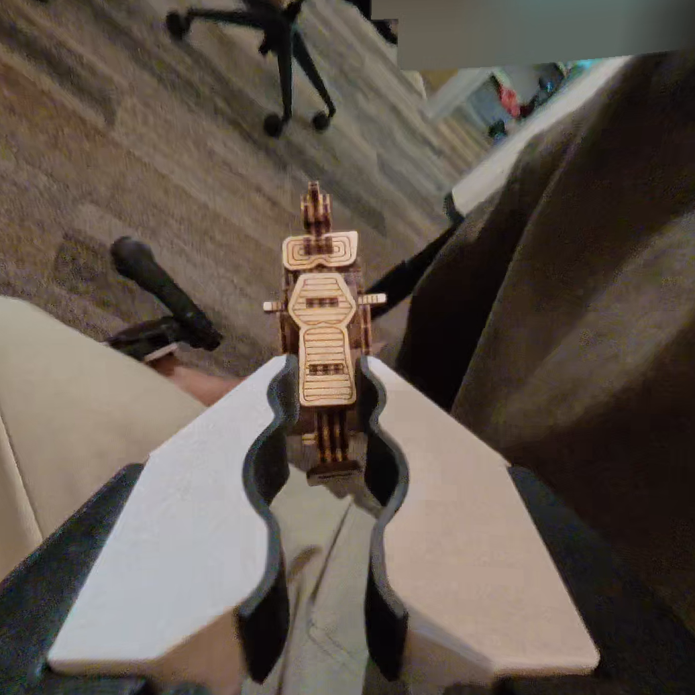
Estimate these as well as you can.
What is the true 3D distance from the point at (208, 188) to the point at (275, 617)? ~151.6 cm
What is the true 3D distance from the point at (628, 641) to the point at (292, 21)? ~220.2 cm
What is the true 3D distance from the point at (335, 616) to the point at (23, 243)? ~95.7 cm
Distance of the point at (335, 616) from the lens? ~27.5 cm
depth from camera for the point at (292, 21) ~195.2 cm
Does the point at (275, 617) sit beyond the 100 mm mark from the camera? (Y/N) N
